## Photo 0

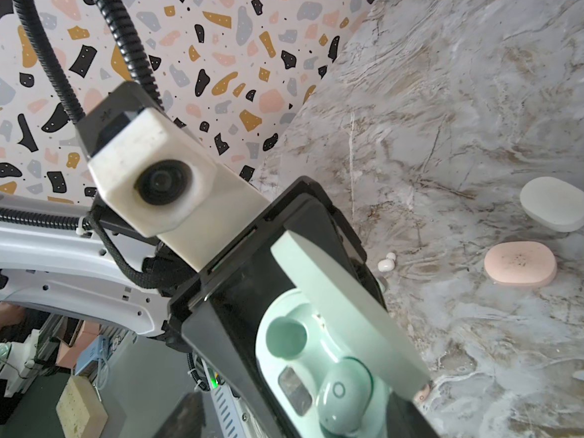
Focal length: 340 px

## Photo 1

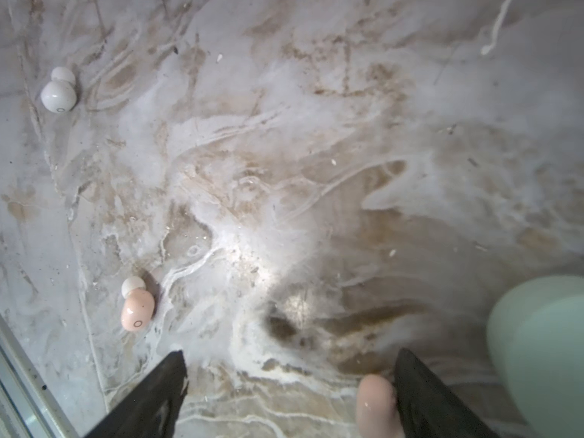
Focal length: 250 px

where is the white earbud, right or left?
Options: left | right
left
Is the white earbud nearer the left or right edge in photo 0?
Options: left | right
right
